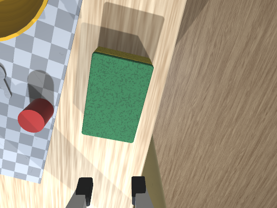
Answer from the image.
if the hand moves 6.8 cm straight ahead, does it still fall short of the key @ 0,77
yes
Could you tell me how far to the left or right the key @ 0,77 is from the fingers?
The arm's lateral step to align the jaws with the key @ 0,77 is 145 mm left.
